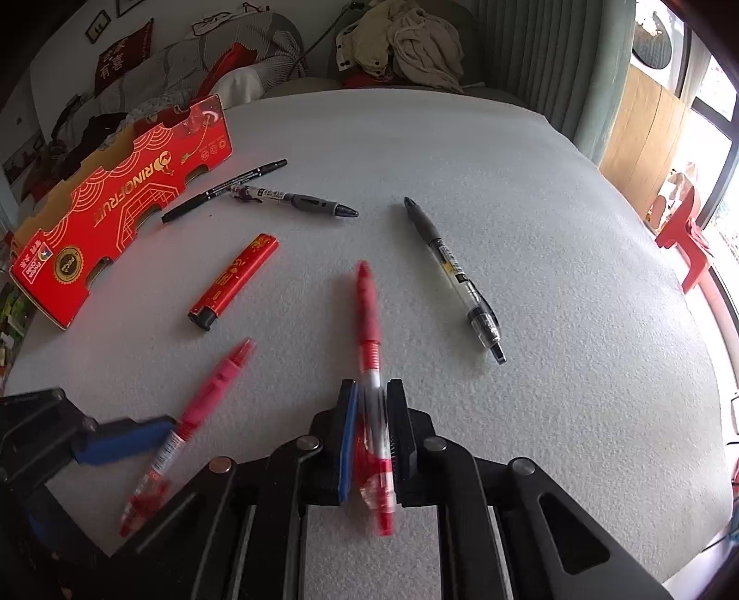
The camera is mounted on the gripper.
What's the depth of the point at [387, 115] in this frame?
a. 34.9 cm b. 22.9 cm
a
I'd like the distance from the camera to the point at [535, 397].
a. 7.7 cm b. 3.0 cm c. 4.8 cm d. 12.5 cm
d
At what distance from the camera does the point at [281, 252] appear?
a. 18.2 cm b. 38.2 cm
a
